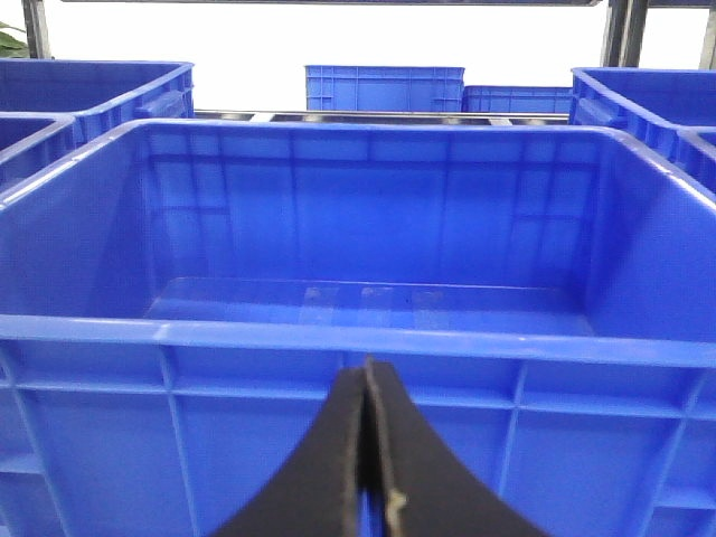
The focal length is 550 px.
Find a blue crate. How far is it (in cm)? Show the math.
Pixel: (333, 86)
Endpoints: (306, 87), (462, 89)
Apparent span = sqrt((462 - 306)^2 + (89 - 87)^2) = 156 px
Real span ≈ 42.4 cm
Distance = focal length * real span / apparent span = 550 * 42.4 / 156 = 149.5 cm
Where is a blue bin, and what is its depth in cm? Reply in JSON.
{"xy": [63, 88], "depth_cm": 81.6}
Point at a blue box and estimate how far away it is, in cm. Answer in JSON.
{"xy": [34, 139], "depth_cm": 44.0}
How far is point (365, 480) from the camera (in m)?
0.096
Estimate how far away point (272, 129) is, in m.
0.486
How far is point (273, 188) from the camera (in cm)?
51.2
